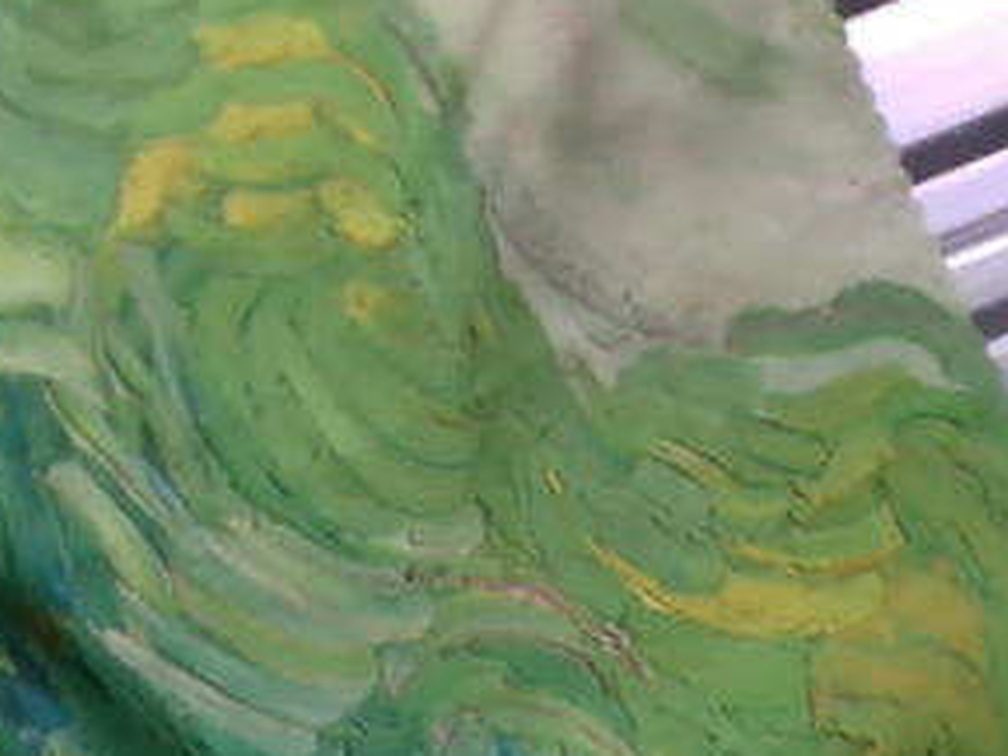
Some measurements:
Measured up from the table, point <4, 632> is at 2 centimeters.
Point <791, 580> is 0 centimeters above the table.
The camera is 35 centimeters above the table.
